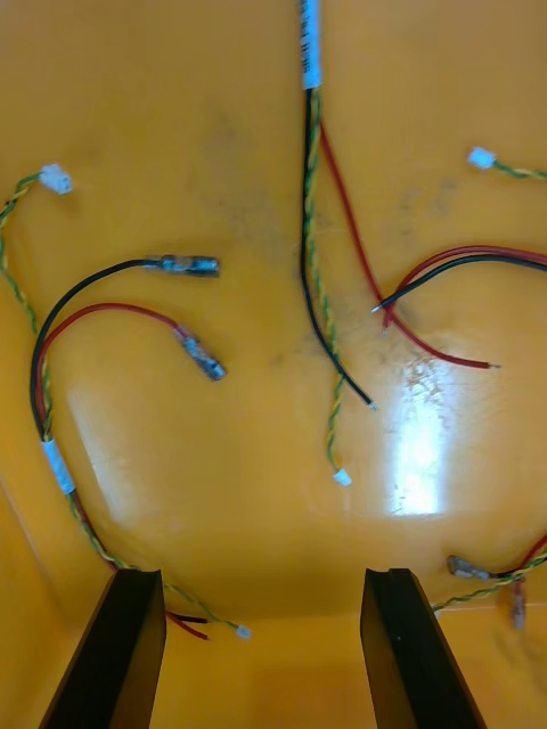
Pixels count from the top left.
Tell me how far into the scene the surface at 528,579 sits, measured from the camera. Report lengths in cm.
18.3 cm.
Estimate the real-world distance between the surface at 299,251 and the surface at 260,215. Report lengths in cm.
1.5 cm.
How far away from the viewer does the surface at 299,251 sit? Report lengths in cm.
13.2 cm.
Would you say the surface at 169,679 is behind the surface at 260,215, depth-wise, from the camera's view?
Yes.
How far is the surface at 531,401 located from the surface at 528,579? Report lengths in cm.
8.5 cm.
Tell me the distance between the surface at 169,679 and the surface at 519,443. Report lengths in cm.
16.7 cm.
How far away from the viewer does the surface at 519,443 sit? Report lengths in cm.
15.6 cm.
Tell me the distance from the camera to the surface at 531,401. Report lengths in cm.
14.9 cm.
